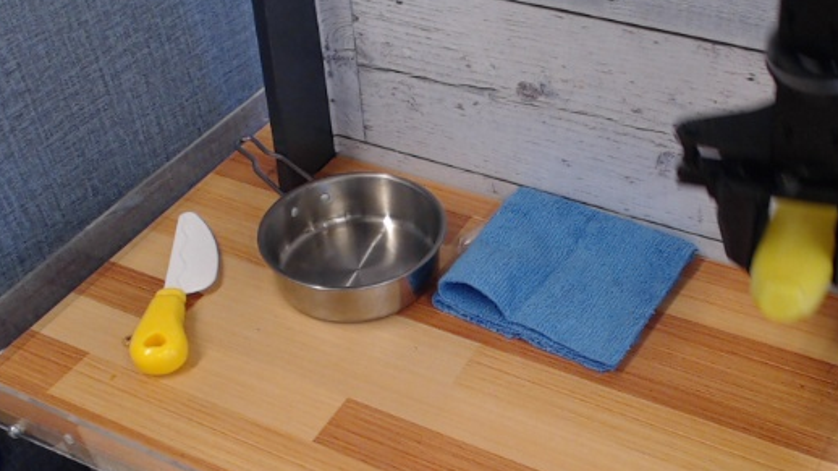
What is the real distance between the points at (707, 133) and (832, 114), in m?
0.052
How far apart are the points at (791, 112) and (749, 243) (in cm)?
7.1
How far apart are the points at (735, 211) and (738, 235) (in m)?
0.015
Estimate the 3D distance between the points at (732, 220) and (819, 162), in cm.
4.6
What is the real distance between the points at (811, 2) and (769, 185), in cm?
8.9
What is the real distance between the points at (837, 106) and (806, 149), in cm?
2.3
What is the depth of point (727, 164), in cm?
37.9
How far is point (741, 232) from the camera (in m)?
0.395
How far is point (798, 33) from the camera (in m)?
0.317
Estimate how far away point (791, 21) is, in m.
0.316
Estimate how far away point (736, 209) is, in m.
0.385
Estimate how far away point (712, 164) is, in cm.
38.9
